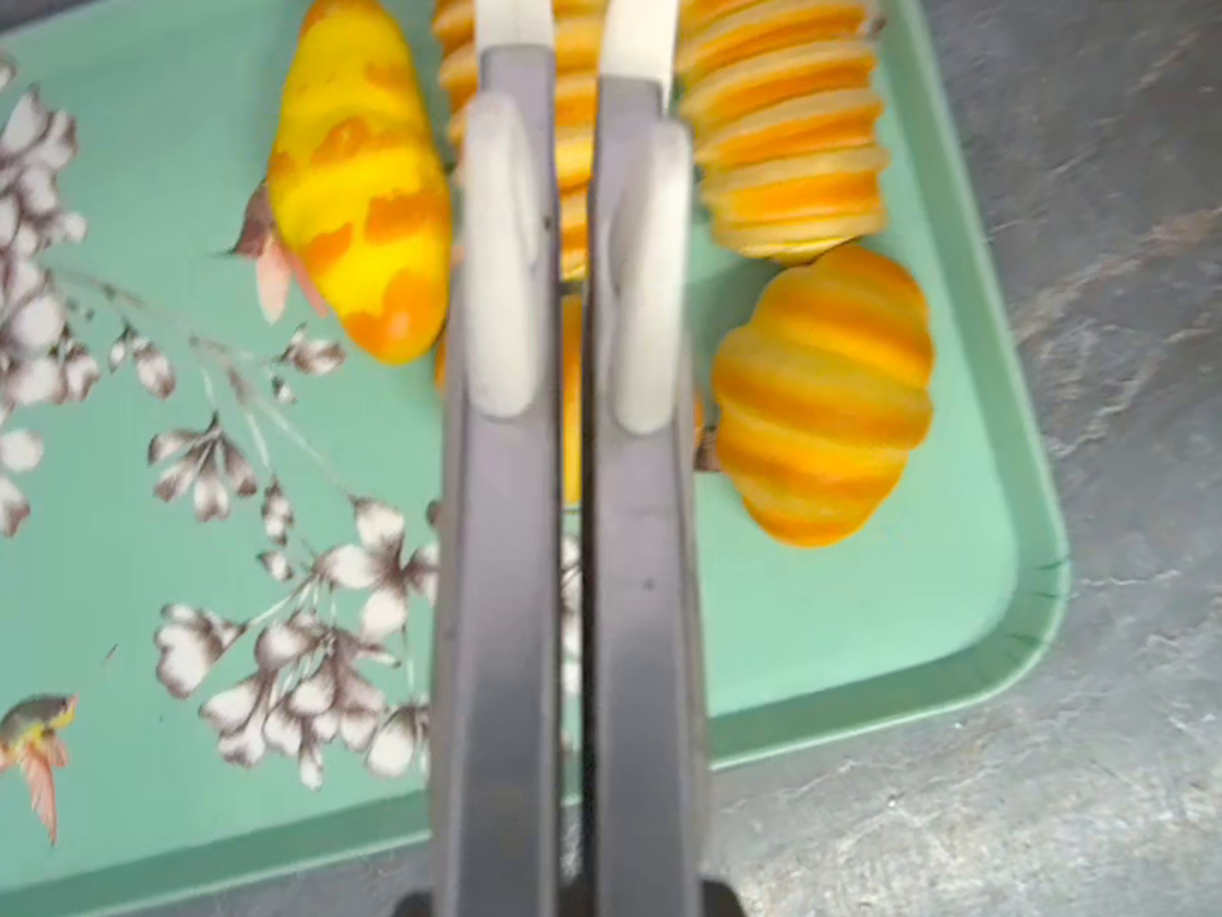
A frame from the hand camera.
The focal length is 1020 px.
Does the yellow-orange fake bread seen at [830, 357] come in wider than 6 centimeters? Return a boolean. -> true
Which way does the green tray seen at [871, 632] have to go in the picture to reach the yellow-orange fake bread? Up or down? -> up
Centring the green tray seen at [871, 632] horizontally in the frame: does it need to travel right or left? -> left
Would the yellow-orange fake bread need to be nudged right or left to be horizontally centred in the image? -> left
